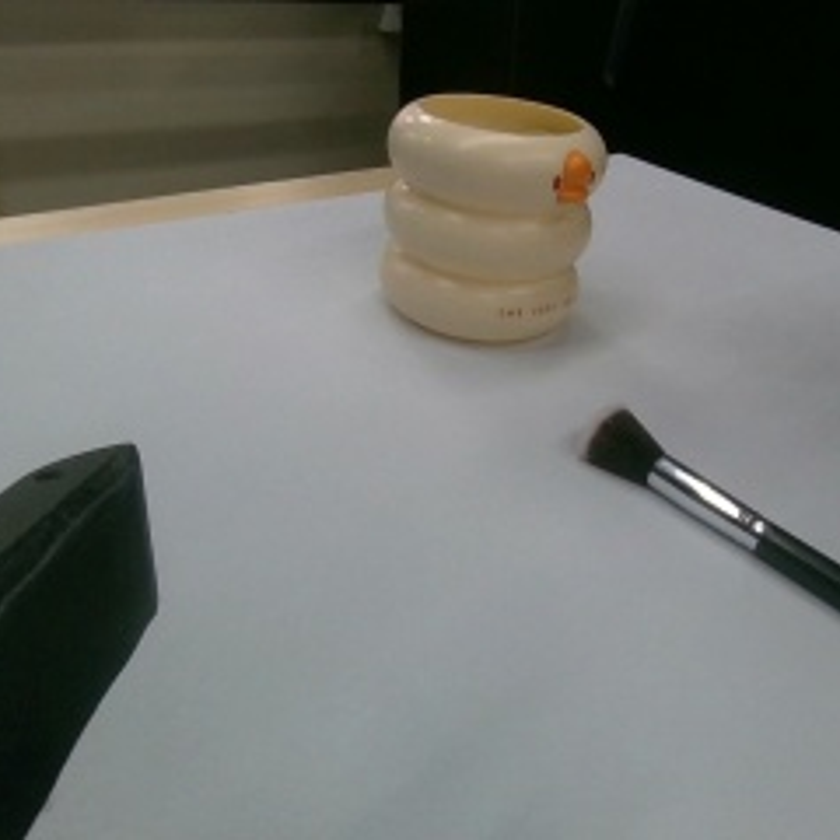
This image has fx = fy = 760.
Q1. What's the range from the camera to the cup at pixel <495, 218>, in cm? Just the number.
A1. 33.2

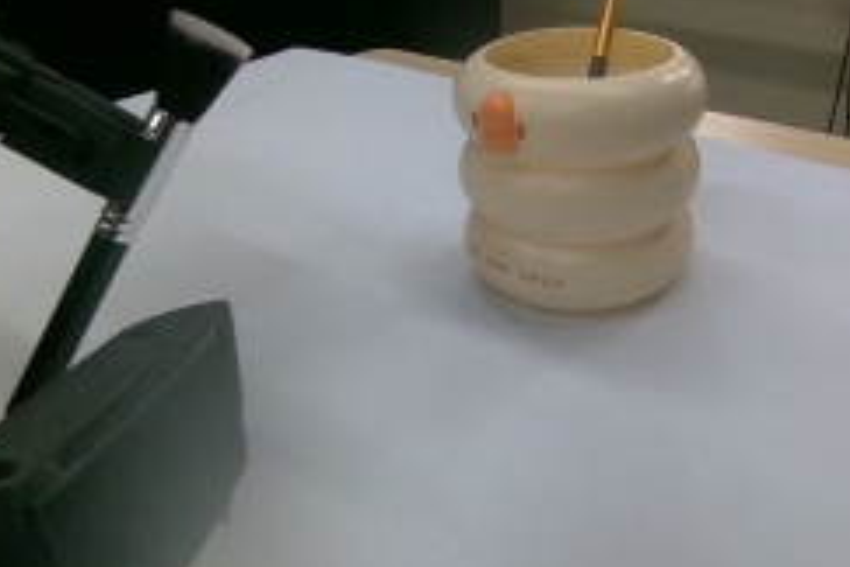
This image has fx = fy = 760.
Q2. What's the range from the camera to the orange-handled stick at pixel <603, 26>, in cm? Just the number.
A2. 33.4

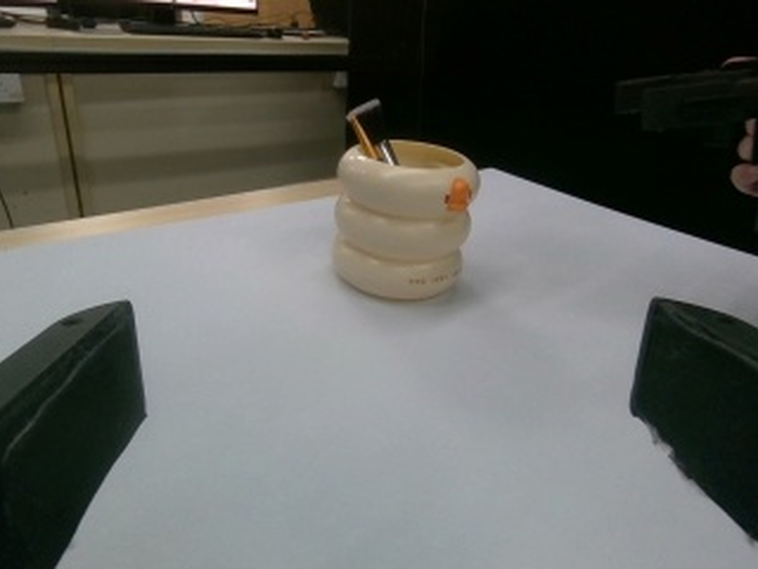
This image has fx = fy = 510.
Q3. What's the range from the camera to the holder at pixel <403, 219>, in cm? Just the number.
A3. 34.6

